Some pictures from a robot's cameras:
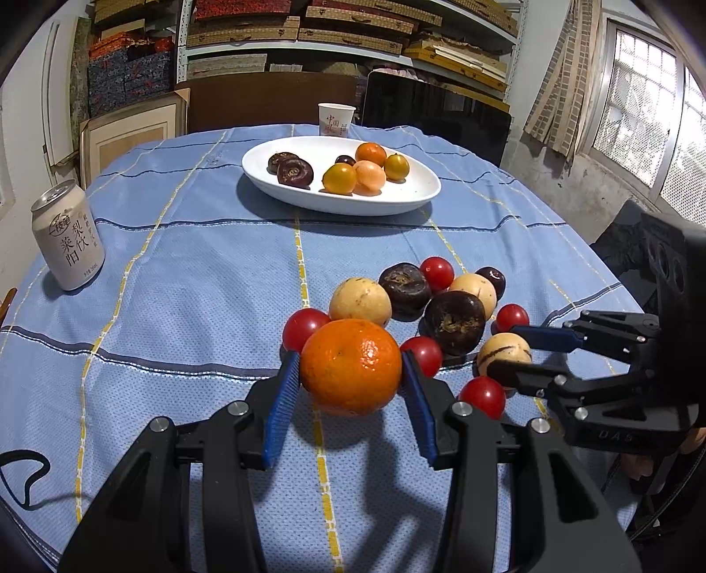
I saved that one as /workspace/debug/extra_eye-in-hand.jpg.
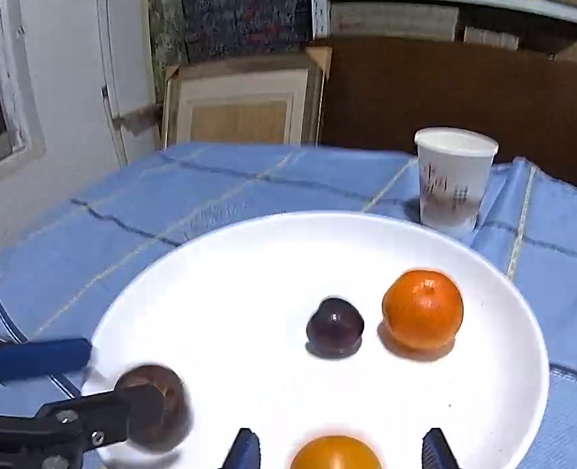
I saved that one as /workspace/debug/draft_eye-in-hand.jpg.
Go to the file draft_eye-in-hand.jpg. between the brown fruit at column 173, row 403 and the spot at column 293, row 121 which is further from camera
The spot at column 293, row 121.
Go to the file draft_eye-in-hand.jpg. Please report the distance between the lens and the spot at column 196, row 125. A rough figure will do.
Approx. 1458 mm.
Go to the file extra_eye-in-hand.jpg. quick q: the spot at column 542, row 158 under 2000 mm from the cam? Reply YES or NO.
YES.
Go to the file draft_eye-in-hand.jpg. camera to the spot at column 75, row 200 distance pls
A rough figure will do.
Approx. 507 mm.
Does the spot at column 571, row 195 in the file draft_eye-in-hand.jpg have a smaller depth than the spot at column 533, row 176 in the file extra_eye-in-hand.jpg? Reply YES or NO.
YES.
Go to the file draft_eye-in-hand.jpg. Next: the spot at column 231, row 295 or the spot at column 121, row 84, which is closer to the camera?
The spot at column 231, row 295.
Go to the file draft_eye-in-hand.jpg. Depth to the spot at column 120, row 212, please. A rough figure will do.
Approx. 465 mm.
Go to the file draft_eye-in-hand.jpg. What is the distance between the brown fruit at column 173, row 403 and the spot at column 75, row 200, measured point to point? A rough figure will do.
Approx. 427 mm.
